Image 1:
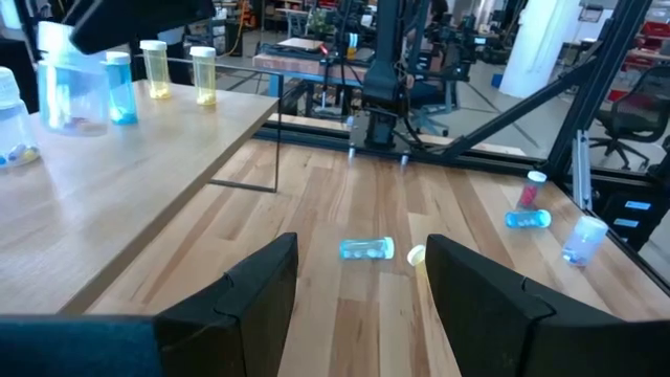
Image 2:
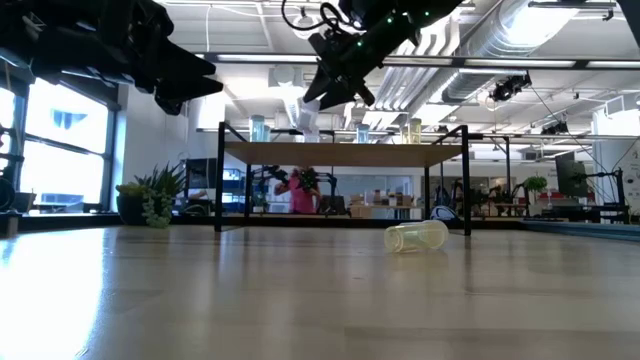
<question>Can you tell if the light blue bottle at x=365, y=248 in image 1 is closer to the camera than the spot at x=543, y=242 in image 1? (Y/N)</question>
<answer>Y</answer>
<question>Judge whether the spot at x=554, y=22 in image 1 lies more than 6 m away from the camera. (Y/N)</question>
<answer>N</answer>
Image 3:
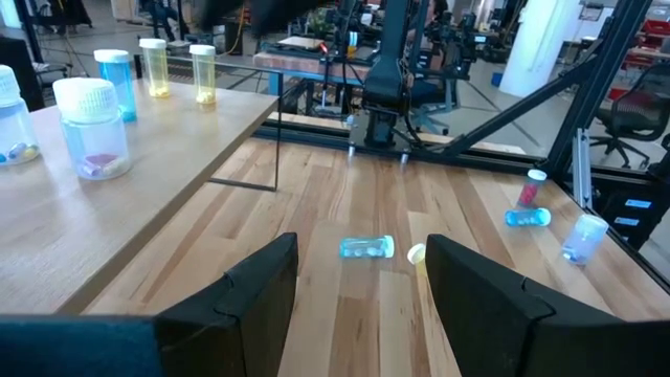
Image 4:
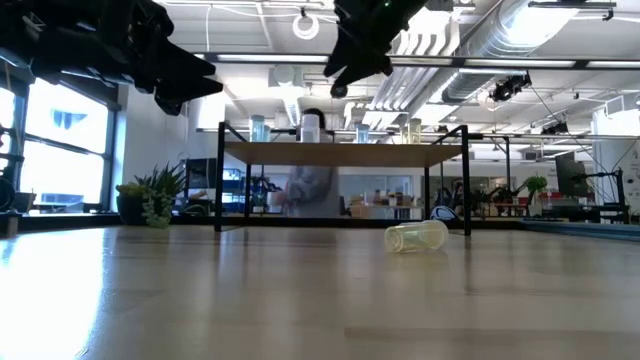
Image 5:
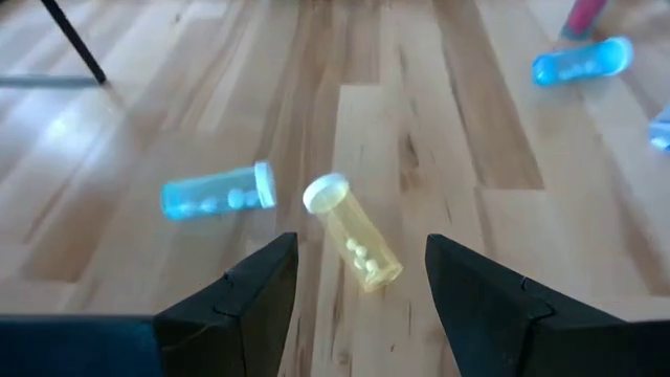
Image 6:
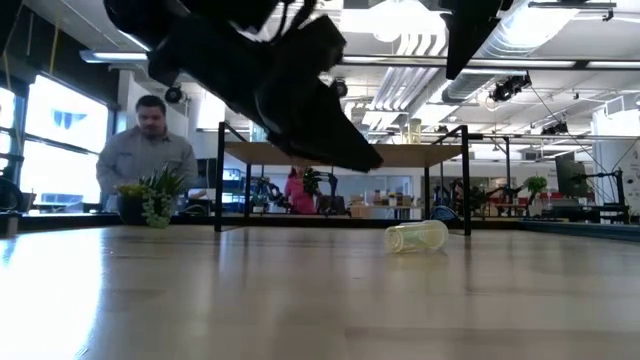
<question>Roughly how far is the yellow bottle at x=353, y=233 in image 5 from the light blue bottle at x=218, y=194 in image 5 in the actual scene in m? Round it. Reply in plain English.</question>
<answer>About 0.08 m.</answer>
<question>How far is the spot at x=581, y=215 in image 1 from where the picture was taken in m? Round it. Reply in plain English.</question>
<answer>About 0.58 m.</answer>
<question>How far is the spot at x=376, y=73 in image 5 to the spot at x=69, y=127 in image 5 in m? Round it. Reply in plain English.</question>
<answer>Best guess: 0.25 m.</answer>
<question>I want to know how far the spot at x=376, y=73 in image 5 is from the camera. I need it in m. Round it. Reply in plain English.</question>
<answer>Somewhere near 0.28 m.</answer>
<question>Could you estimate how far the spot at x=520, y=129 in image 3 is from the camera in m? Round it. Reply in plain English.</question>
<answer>It's roughly 3.43 m from the lens.</answer>
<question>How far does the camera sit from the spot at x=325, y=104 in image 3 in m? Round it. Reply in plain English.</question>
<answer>Roughly 2.84 m.</answer>
